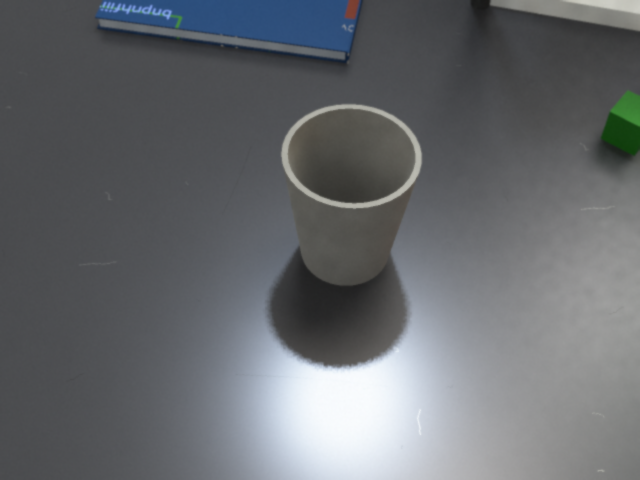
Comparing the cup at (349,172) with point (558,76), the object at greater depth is point (558,76).
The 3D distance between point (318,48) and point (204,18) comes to 0.078 m.
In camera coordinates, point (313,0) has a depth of 0.672 m.
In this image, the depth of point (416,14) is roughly 0.681 m.
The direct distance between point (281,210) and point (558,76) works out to 0.206 m.
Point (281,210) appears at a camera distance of 0.575 m.
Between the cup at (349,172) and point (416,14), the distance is 0.183 m.
